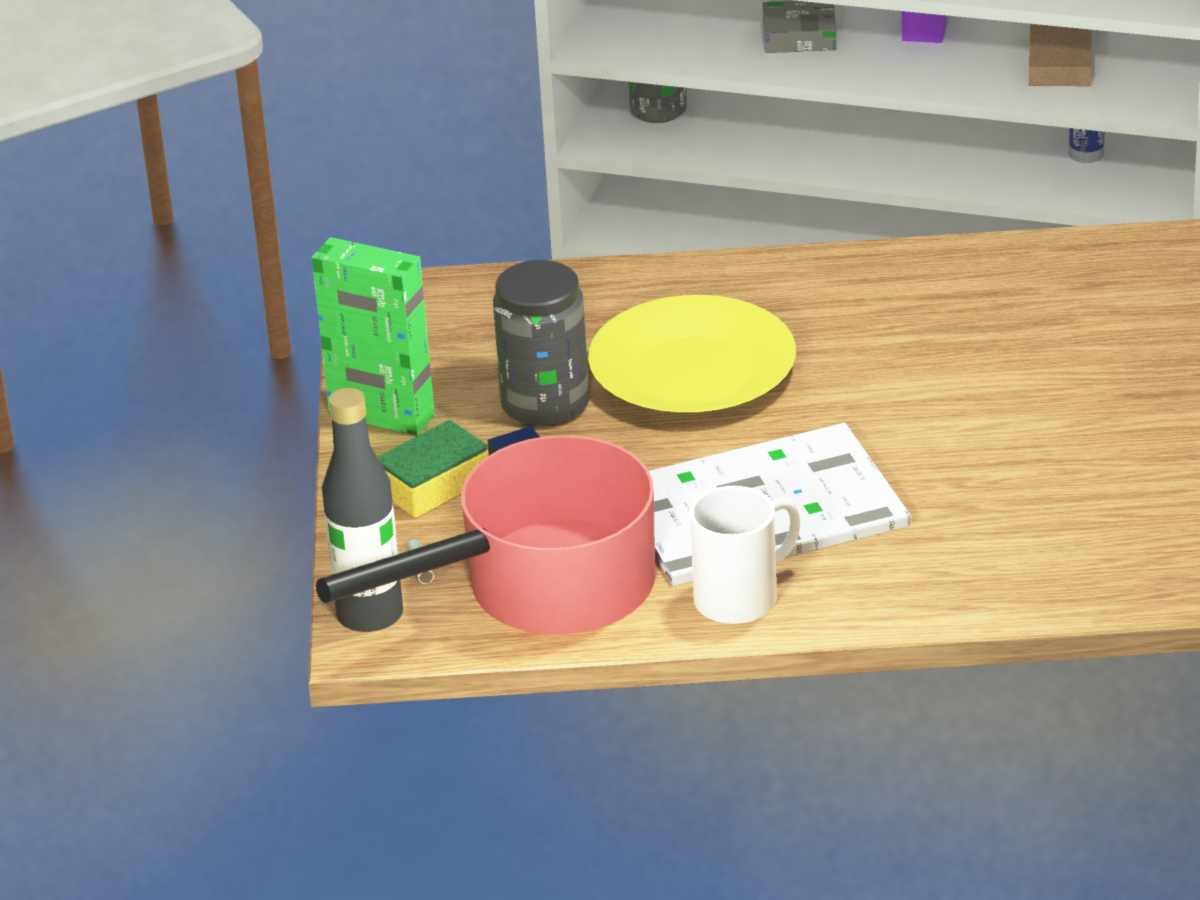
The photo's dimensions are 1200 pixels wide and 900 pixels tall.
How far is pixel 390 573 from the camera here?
10.594ft

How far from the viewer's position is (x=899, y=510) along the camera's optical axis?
342.5cm

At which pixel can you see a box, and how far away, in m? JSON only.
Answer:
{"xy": [375, 331], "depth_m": 3.524}

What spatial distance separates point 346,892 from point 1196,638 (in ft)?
3.623

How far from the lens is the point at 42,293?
4.984 metres

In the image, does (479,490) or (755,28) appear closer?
(479,490)

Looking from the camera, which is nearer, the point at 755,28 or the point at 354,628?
the point at 354,628

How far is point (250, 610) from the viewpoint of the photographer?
4410 mm

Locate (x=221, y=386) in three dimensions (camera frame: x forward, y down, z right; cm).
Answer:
(478.7, -8.0, -47.9)

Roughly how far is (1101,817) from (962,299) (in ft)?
2.150

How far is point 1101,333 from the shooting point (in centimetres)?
365.9

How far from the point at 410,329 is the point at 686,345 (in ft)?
0.999

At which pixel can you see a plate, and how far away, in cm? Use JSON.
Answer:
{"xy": [692, 353], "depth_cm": 365.9}

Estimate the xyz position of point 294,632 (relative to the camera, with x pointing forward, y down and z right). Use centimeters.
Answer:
(437.2, 21.1, -35.3)

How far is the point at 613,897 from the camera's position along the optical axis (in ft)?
13.056

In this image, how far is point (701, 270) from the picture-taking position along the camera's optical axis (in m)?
3.785

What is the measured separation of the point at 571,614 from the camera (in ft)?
10.855

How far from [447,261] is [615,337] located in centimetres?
135.9

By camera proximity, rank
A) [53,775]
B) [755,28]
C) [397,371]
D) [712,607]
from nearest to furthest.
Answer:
[712,607] < [397,371] < [53,775] < [755,28]
